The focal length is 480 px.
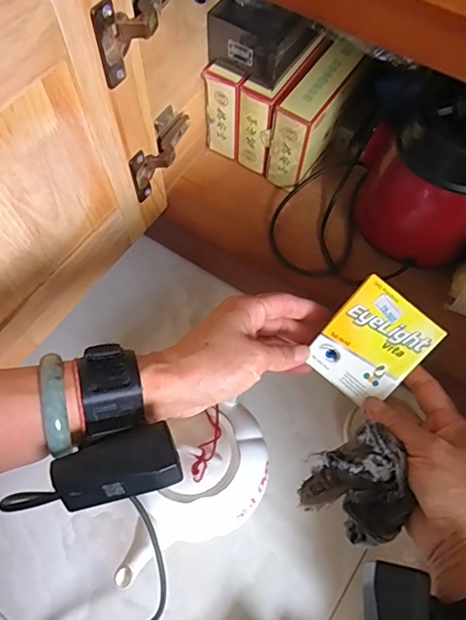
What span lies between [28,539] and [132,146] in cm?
39.8

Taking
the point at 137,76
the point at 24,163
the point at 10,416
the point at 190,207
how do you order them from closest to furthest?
1. the point at 10,416
2. the point at 24,163
3. the point at 137,76
4. the point at 190,207

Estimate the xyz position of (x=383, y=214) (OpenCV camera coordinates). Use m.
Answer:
(0.161, -0.102, 0.512)

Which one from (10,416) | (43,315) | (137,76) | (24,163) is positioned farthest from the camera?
(43,315)

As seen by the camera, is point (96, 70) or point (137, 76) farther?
point (137, 76)

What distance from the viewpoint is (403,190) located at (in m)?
0.478

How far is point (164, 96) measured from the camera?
0.459m

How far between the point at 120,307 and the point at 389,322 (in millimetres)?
340

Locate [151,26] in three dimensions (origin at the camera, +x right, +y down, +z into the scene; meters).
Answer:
(-0.059, -0.206, 0.348)

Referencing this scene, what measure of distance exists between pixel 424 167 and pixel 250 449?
305 mm

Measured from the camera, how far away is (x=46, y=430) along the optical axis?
0.273 metres

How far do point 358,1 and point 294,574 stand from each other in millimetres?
477

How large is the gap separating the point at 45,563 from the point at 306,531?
26.2 centimetres

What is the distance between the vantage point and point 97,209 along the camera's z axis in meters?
0.441

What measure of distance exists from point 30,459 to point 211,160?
40.2 cm

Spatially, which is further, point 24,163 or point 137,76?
point 137,76

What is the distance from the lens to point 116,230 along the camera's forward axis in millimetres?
478

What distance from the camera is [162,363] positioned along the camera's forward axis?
0.303 meters

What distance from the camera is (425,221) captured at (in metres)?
0.495

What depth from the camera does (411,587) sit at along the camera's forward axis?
0.264 metres

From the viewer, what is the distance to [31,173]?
13.75 inches

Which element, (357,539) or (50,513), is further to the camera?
(50,513)

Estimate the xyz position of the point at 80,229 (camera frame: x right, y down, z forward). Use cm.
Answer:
(-14.0, -7.3, 43.7)
